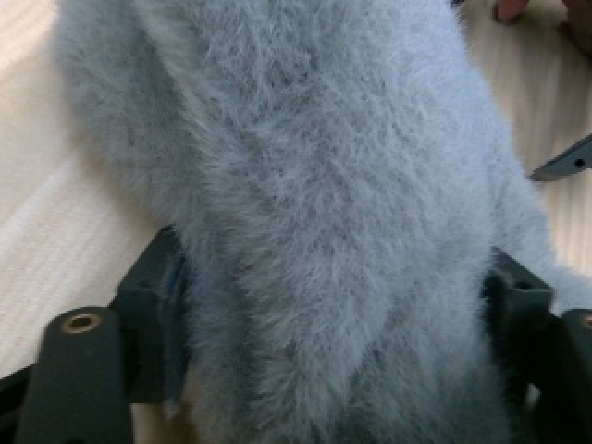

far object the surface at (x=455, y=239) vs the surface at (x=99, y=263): the surface at (x=99, y=263)
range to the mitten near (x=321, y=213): 0.07 metres
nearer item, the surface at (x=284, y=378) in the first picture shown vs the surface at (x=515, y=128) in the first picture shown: the surface at (x=284, y=378) in the first picture shown
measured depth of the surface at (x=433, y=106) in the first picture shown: 0.08 metres
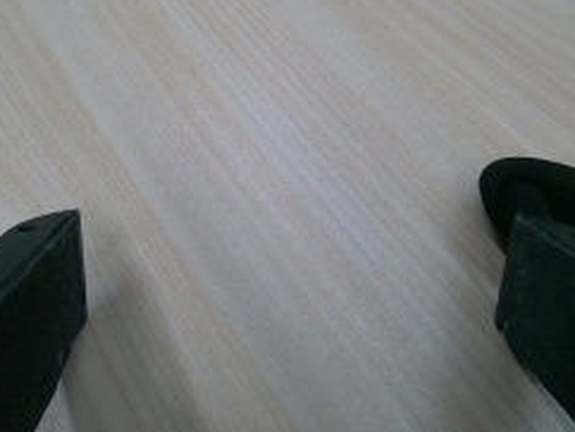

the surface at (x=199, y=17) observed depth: 0.14 metres
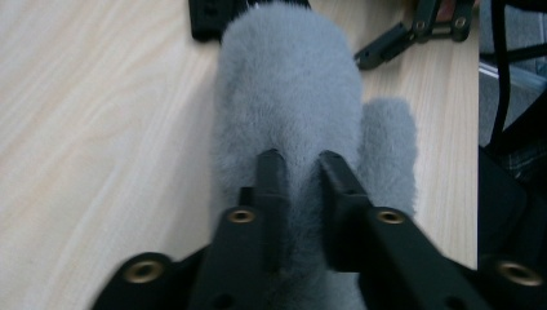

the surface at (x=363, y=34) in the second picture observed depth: 0.14 metres
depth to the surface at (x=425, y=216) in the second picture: 0.12 metres
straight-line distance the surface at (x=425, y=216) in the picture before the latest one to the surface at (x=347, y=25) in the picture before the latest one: 0.06 metres
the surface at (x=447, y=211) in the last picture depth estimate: 0.19 metres
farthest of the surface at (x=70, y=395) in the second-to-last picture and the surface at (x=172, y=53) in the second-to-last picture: the surface at (x=172, y=53) in the second-to-last picture
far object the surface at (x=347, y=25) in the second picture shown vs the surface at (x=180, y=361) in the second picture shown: the surface at (x=347, y=25) in the second picture shown
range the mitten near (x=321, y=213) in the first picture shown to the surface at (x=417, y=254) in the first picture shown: 0.02 metres
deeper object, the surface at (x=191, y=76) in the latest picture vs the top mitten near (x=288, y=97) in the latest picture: the surface at (x=191, y=76) in the latest picture
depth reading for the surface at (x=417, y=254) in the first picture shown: 0.07 metres
